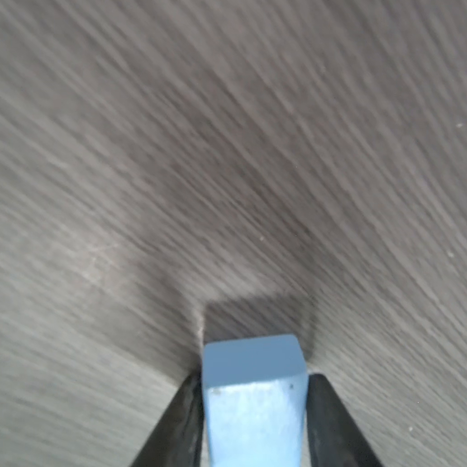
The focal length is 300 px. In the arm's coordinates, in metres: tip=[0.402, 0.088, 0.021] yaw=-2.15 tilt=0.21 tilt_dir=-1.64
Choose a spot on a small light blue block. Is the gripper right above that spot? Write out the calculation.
Small light blue block: pixel (255, 375)
Spot straight below the gripper: (249, 394)
Offset right in the image: about 0.000 m
Offset up in the image: about 0.018 m
Image right, in the arm's axes = (cos(yaw), sin(yaw)) = (cos(-2.15), sin(-2.15)) = (-0.547, -0.837)
Image up, in the arm's axes = (-sin(yaw), cos(yaw)) = (0.837, -0.547)
Move = offset right * image right + offset up * image up = 0.000 * (-0.547, -0.837) + 0.018 * (0.837, -0.547) = (0.015, -0.010) m
Target = tip + move = (0.402, 0.088) + (0.015, -0.010) = (0.417, 0.078) m
Distance to move = sqrt(0.015^2 + (-0.010)^2) = 0.018 m
Lined up (within 0.02 m)? 0.018 < 0.02, so yes
